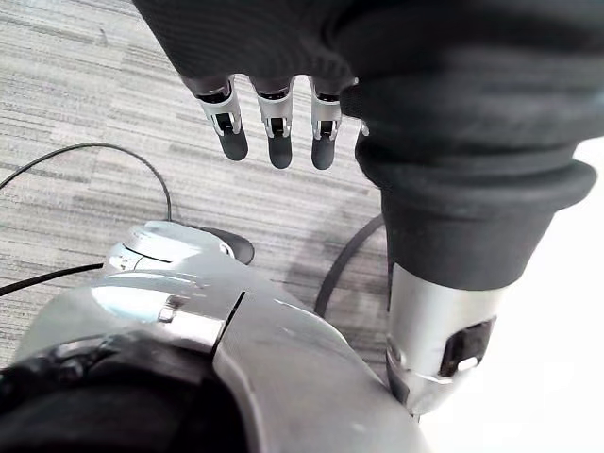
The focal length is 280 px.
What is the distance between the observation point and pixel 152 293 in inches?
4.03

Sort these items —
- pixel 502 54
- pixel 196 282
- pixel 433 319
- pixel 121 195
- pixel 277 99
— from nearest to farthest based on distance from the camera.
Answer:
pixel 502 54, pixel 433 319, pixel 196 282, pixel 277 99, pixel 121 195

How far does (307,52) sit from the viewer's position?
0.248 feet

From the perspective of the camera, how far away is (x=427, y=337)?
7.6 cm

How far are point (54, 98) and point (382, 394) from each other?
0.73 metres

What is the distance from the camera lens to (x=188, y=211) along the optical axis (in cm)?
54.9

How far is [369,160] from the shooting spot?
0.07 m

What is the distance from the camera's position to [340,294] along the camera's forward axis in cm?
58.9

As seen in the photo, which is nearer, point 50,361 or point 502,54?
point 502,54

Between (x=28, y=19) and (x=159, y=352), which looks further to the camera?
(x=28, y=19)

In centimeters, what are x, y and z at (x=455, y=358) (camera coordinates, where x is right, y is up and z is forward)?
(3.9, -3.3, 7.7)

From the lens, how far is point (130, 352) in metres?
0.08

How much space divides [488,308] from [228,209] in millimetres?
539

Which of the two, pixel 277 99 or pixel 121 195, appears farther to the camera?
pixel 121 195

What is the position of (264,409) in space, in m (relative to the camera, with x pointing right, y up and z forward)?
(-0.011, -0.042, 0.069)

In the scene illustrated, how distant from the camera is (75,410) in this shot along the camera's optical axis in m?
0.07

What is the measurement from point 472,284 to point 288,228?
0.53 metres

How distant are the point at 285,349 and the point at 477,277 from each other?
59mm

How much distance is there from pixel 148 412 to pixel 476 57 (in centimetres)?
9.8

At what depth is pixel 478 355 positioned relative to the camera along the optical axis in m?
0.08

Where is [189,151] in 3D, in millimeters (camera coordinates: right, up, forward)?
(-237, 164, 561)

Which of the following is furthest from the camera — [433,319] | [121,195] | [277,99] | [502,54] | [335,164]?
[335,164]

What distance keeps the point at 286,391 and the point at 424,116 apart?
71 mm
